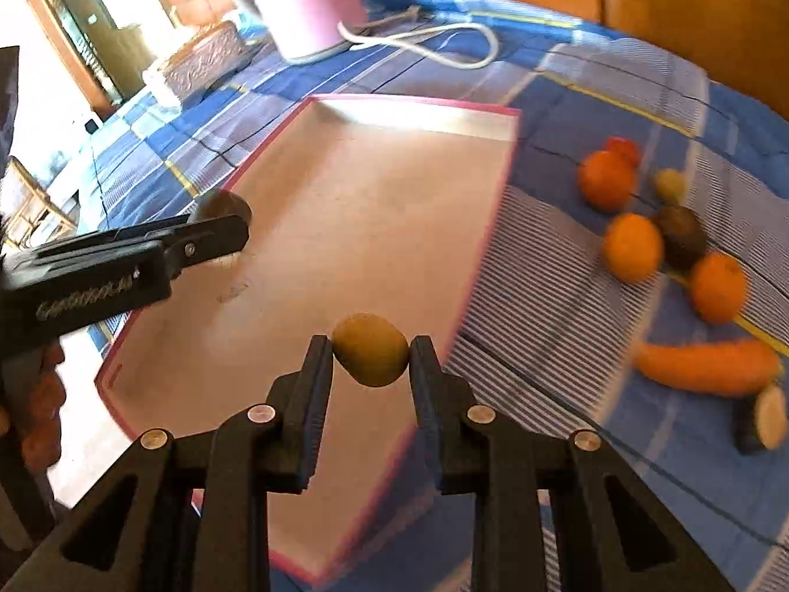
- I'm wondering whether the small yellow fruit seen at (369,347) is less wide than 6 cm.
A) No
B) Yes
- B)
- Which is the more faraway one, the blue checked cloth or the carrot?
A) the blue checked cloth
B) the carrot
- A)
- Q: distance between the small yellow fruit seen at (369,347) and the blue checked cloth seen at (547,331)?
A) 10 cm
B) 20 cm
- A)
